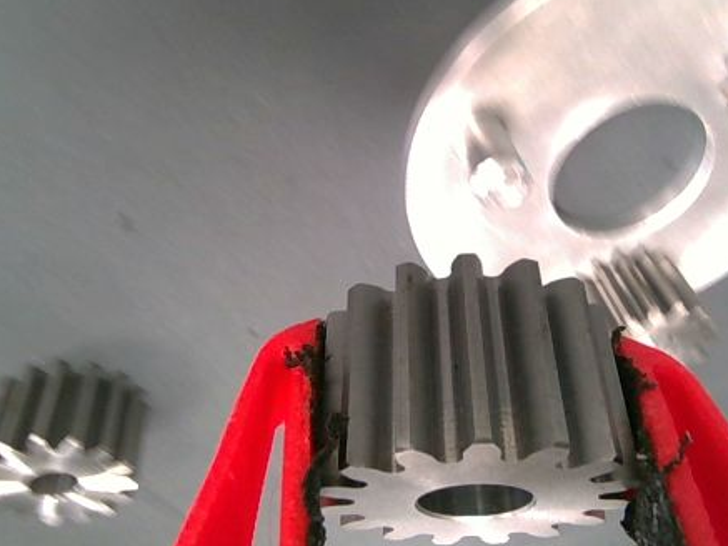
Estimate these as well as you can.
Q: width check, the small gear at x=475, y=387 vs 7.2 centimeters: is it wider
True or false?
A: False
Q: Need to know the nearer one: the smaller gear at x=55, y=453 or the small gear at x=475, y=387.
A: The nearer one is the small gear.
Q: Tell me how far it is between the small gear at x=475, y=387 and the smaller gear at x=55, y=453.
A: Around 17.8 centimeters, point to point.
